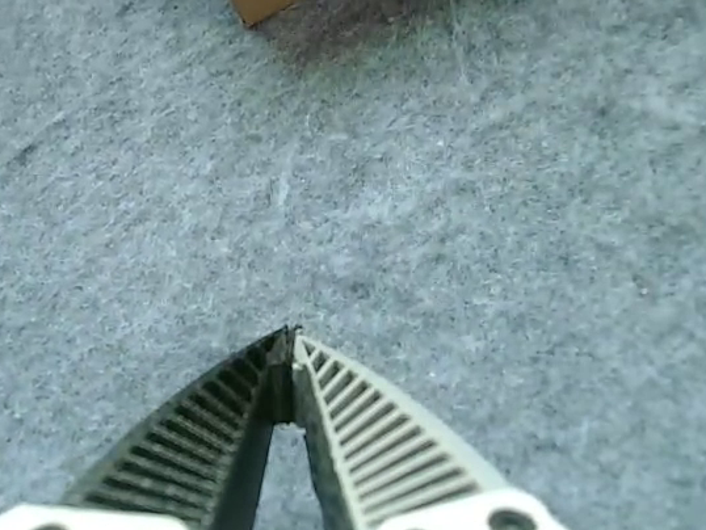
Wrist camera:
Looking at this photo, what's the depth of point (x=411, y=210)?
Answer: about 6.2 inches
Which sits in front relative to the camera, point (x=154, y=33) or point (x=263, y=417)?
Answer: point (x=263, y=417)
How far back from the lens is point (x=276, y=173)?
Answer: about 6.6 inches
does point (x=614, y=326) exceed 2 inches in distance from the camera
(yes/no)
Answer: yes
